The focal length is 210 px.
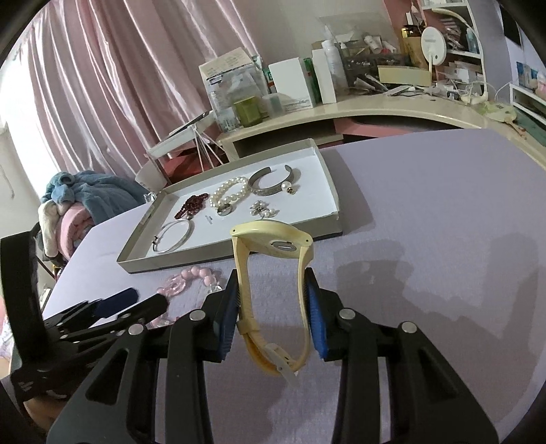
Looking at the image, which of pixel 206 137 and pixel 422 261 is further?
pixel 206 137

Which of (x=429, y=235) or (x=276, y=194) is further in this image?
(x=276, y=194)

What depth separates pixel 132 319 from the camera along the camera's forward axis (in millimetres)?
118

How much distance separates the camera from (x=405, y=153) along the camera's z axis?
0.814 ft

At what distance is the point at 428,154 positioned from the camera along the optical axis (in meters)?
0.228

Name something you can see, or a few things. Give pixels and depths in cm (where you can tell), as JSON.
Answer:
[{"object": "tray", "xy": [328, 184]}, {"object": "pale yellow watch", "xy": [273, 239], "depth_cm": 11.6}]

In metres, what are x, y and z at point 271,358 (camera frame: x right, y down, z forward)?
(-0.001, 0.066, 0.086)

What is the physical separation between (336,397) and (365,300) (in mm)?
71

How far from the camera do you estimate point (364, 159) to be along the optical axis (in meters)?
0.268

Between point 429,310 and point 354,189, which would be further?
point 354,189

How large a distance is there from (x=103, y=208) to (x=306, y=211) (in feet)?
3.426

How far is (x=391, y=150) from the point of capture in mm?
264

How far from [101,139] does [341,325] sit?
4.784 feet

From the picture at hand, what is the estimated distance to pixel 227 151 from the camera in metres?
0.640

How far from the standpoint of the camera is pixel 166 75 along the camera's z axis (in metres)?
0.708

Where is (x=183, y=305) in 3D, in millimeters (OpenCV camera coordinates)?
(-88, 82, 182)

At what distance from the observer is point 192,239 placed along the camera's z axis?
257mm

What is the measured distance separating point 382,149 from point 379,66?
619 millimetres
